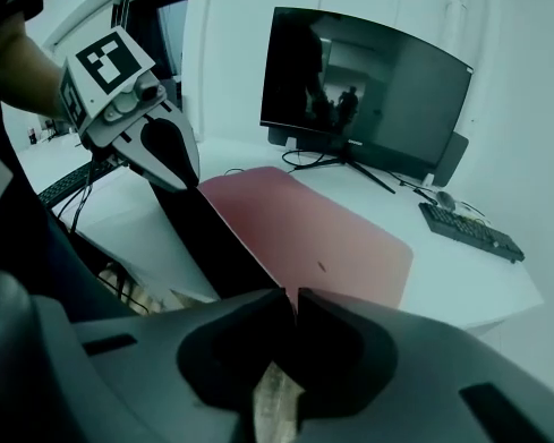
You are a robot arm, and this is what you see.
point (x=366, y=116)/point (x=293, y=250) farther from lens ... Point (x=366, y=116).
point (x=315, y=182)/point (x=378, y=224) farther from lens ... Point (x=315, y=182).
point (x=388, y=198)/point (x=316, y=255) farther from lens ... Point (x=388, y=198).
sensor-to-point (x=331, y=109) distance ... 0.420 metres.
